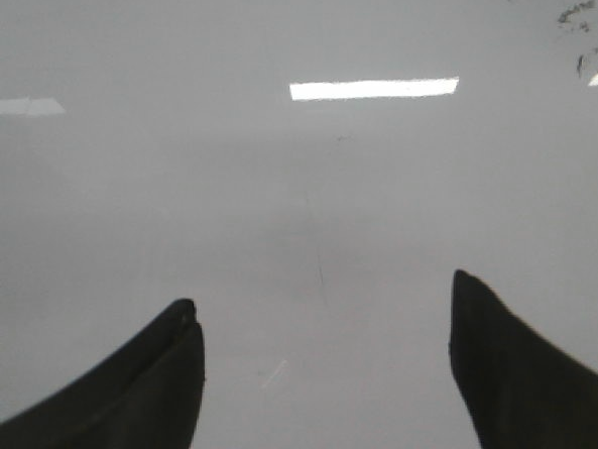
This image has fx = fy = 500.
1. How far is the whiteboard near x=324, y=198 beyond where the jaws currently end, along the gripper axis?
21.3 cm
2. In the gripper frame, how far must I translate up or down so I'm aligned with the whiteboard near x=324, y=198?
4.8 cm down
